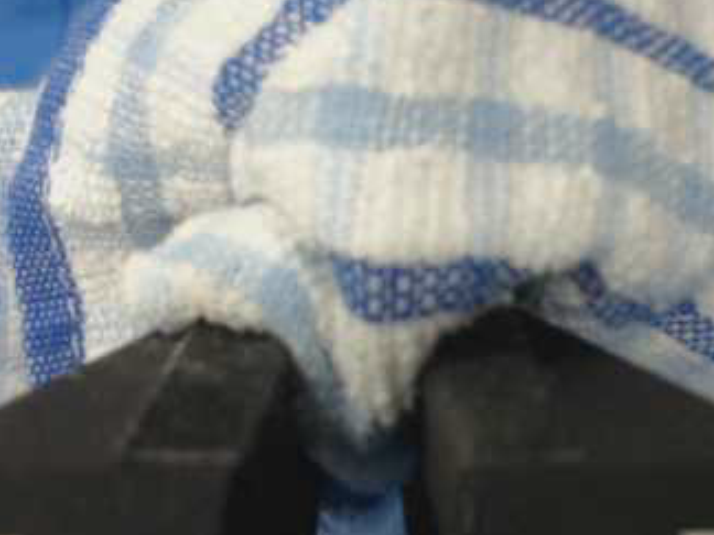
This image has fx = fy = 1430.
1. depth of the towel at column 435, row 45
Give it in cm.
11.8 centimeters
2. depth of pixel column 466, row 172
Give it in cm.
11.7 centimeters
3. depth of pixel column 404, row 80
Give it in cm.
11.7 centimeters
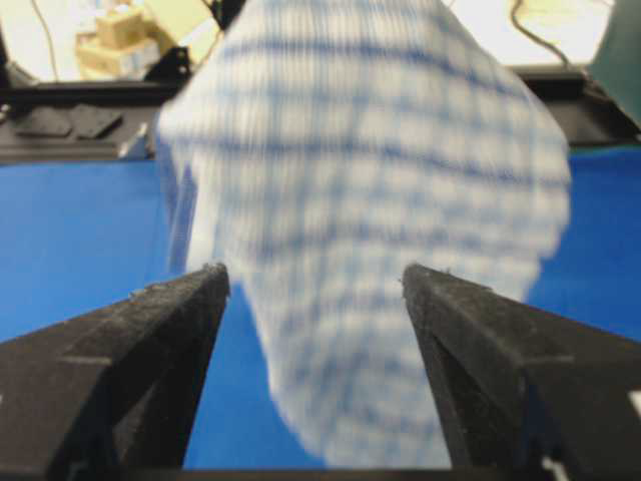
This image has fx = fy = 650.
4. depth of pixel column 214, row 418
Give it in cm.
41.6 centimeters
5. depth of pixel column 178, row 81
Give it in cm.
78.9 centimeters
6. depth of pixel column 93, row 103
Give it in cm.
77.9 centimeters
